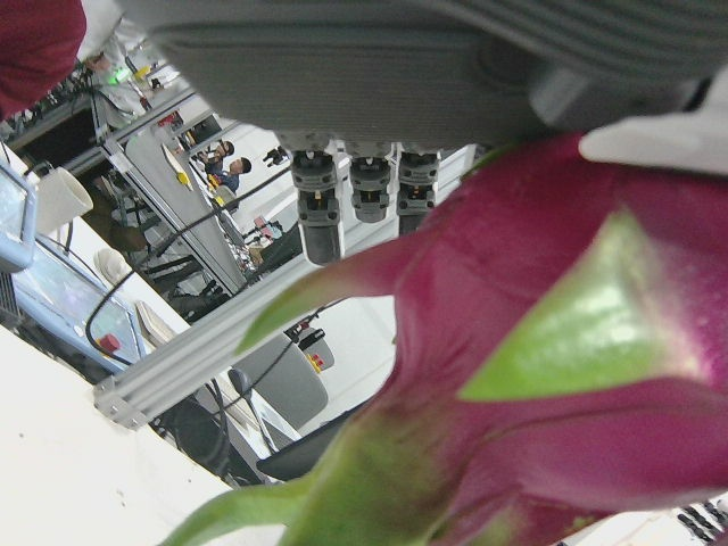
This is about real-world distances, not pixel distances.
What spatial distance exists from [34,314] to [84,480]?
0.28 meters

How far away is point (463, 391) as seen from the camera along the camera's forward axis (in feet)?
0.28

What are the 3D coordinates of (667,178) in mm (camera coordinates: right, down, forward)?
(49, -15, 85)

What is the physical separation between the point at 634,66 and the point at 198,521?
0.15m

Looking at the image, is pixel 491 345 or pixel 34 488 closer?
pixel 491 345

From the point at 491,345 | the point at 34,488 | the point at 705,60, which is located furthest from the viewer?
the point at 34,488

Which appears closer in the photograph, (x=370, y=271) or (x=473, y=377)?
(x=473, y=377)

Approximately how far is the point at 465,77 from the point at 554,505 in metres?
0.08

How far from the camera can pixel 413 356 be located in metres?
0.10

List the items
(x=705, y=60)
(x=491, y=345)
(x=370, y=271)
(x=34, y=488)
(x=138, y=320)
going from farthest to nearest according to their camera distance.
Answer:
(x=138, y=320) → (x=34, y=488) → (x=370, y=271) → (x=491, y=345) → (x=705, y=60)

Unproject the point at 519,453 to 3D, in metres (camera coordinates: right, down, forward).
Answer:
(0.026, 0.031, 0.090)

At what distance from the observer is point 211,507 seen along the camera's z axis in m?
0.15

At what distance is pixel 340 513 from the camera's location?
9.2cm

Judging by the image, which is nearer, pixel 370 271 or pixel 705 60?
pixel 705 60

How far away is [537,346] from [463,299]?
0.048 ft

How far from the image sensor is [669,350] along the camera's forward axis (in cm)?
8.4

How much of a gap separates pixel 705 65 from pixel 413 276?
0.05 m

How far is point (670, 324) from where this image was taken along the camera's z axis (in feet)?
0.28

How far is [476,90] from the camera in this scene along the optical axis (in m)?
0.08

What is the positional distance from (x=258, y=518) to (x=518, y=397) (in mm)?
87

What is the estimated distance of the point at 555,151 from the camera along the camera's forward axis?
9.3 cm

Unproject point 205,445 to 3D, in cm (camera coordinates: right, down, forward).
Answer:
(-24.9, 27.1, 81.7)

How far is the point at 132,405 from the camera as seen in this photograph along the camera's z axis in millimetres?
577
